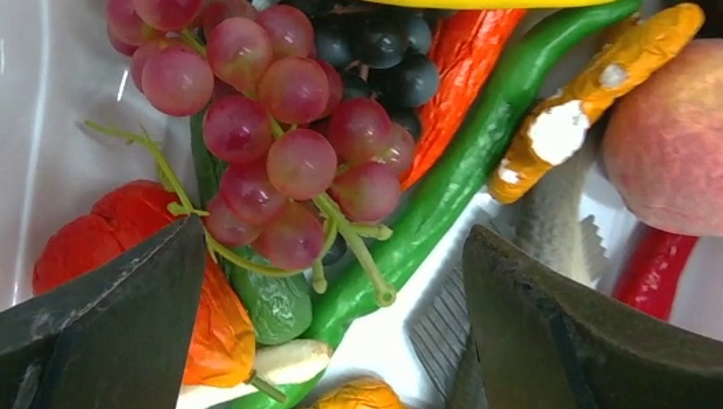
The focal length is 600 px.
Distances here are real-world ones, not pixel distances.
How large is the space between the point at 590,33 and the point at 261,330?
15.9 centimetres

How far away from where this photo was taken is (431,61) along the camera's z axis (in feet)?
0.650

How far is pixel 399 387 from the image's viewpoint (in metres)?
0.262

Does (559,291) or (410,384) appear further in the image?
(410,384)

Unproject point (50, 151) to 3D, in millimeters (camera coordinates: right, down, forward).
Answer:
(-99, -17, 183)

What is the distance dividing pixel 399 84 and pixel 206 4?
0.069 m

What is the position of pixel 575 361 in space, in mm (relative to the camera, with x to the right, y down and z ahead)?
(28, 20, 80)

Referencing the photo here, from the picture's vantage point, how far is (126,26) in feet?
0.516

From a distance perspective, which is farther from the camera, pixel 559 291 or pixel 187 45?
pixel 187 45

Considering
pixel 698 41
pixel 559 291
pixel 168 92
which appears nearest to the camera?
pixel 559 291

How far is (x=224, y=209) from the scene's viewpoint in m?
0.166

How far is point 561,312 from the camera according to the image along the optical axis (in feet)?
0.298

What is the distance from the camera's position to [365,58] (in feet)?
0.622

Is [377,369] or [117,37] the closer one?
[117,37]

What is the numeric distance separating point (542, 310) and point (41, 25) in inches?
6.48

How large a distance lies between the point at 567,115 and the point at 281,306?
11.9 cm

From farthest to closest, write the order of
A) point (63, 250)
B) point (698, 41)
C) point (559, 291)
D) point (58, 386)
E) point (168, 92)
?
1. point (698, 41)
2. point (63, 250)
3. point (168, 92)
4. point (559, 291)
5. point (58, 386)

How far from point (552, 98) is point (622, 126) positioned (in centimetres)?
2.9

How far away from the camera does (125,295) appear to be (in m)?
0.098

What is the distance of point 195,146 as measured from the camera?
0.200 m

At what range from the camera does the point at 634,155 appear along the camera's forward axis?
0.214 meters

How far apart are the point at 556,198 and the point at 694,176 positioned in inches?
1.94

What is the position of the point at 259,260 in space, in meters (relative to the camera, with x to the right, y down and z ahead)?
(-0.032, 0.017, 0.189)
